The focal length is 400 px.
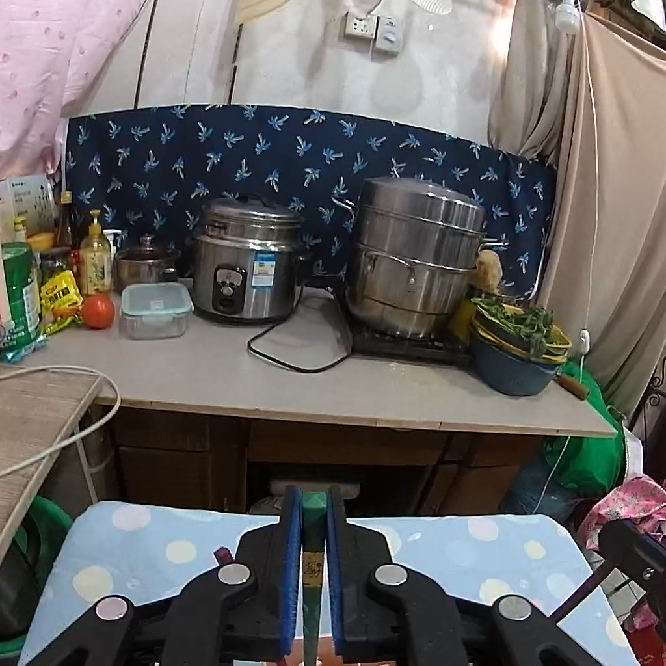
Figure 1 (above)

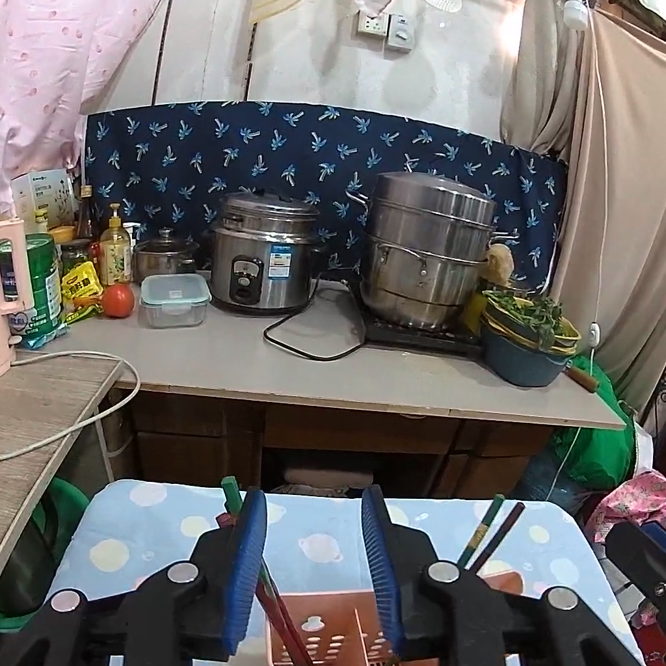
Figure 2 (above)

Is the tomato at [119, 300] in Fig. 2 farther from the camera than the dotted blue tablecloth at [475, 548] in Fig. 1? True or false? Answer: True.
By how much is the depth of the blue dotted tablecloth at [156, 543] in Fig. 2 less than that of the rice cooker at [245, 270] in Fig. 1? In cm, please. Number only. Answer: 39
